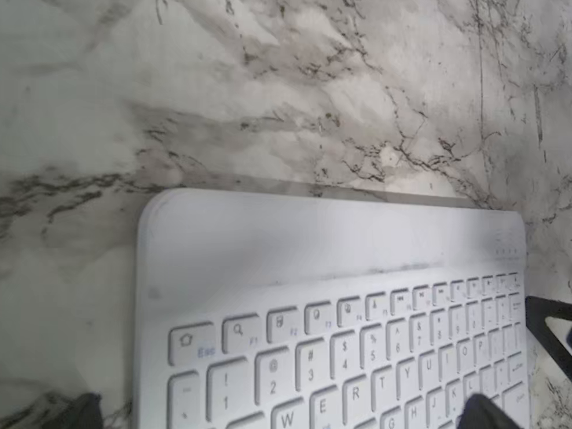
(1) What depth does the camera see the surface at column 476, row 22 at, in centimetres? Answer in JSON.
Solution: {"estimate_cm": 23.0}
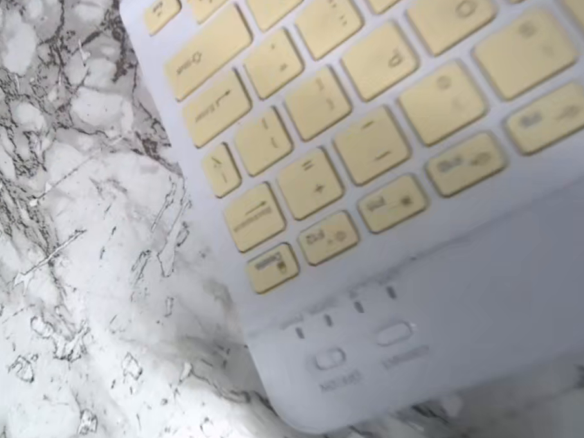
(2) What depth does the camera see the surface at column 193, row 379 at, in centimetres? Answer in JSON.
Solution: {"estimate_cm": 13.6}
